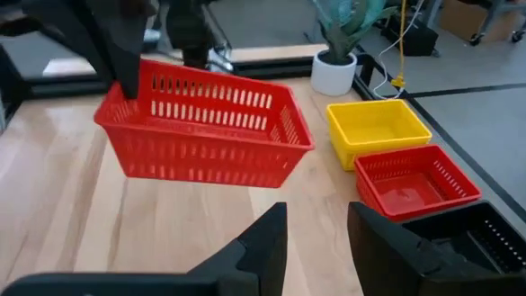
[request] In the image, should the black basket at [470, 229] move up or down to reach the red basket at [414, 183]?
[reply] up
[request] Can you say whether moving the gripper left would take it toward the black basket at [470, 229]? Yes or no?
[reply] no
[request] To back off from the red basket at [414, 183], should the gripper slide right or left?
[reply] left
